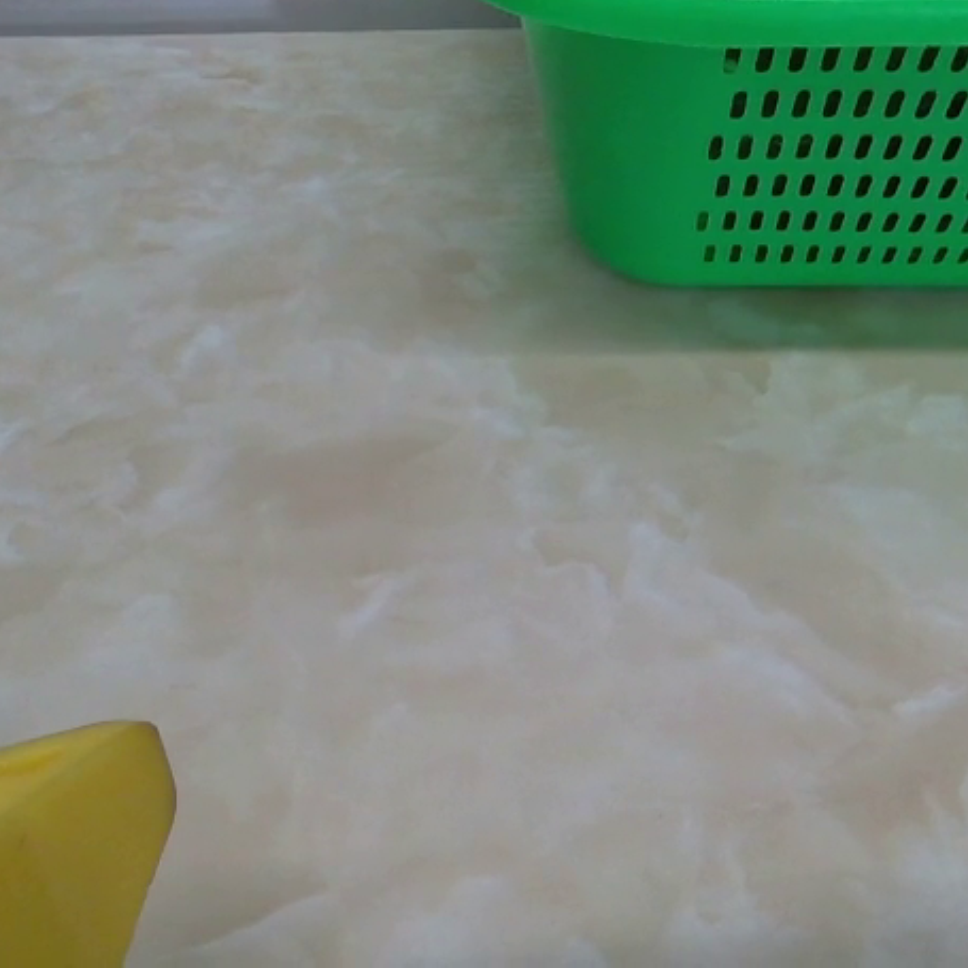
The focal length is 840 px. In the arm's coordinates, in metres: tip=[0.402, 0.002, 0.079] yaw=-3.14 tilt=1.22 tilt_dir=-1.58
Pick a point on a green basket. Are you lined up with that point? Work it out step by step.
Green basket: at (935, 160)
Spot straight below the gripper: (570, 931)
Gap right in the image ≈ 0.086 m
Gap up in the image ≈ 0.157 m
Image right, in the arm's axes = (cos(yaw), sin(yaw)) = (cos(-3.14), sin(-3.14)) = (-1.000, -0.002)
Image up, in the arm's axes = (-sin(yaw), cos(yaw)) = (0.002, -1.000)
Move = gap right × image right + gap up × image up = 0.086 × (-1.000, -0.002) + 0.157 × (0.002, -1.000) = (-0.086, -0.157) m
Goal = tip + move = (0.402, 0.002) + (-0.086, -0.157) = (0.316, -0.155) m
Length of the move = √((-0.086)² + (-0.157)²) = 0.179 m
Lined up (within 0.02 m)? 0.179 ≥ 0.02, so no
